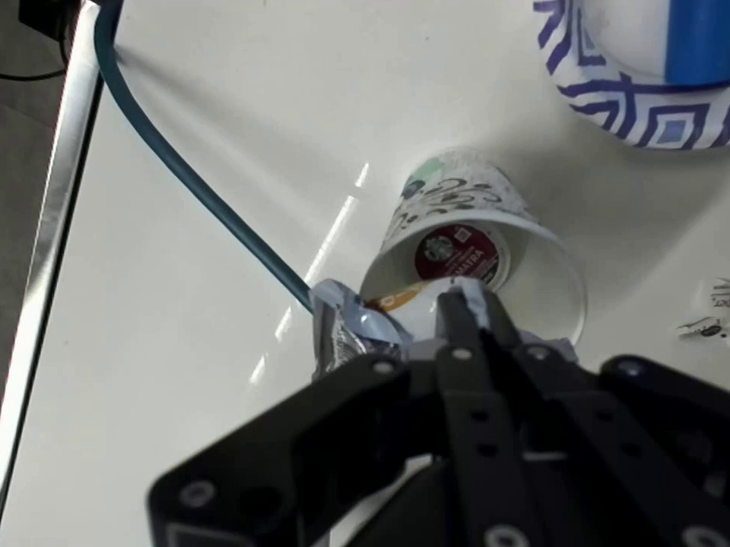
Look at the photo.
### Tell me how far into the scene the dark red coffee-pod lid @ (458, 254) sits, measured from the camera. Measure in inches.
That's 10.6 in.

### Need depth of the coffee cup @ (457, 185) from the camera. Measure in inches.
Roughly 9.1 in.

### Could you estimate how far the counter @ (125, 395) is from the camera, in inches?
Around 16.5 in.

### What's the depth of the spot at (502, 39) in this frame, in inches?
Around 10.6 in.

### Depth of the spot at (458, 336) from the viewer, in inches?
I'd estimate 5.5 in.

